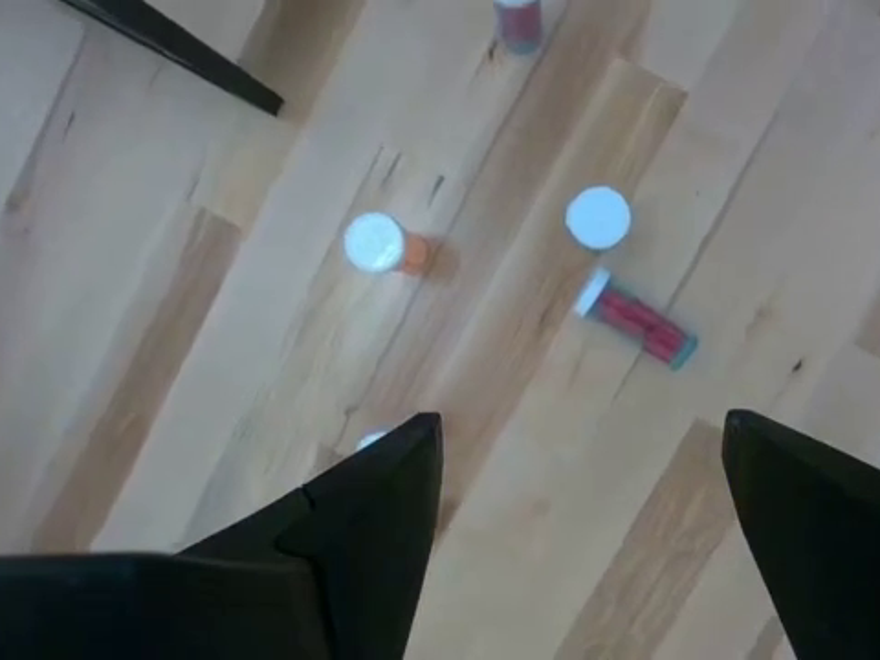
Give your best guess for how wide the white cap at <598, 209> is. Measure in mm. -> ~26 mm.
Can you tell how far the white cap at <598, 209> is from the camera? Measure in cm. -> ~25.4 cm.
